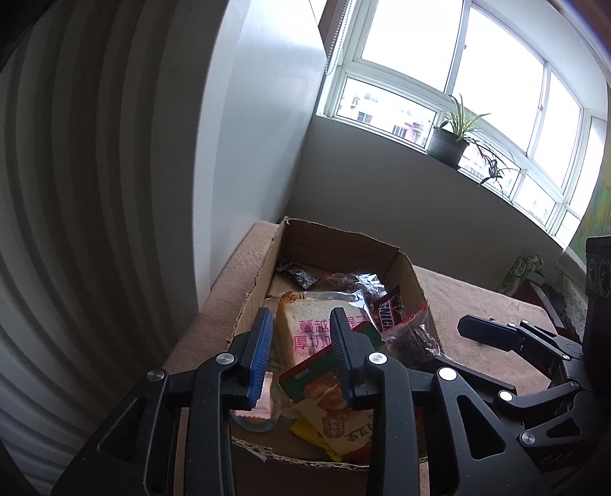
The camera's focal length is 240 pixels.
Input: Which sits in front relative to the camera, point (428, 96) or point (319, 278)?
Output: point (319, 278)
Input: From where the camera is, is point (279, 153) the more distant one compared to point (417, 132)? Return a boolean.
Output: false
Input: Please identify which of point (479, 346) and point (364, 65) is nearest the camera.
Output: point (479, 346)
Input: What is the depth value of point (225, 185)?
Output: 21.7 cm
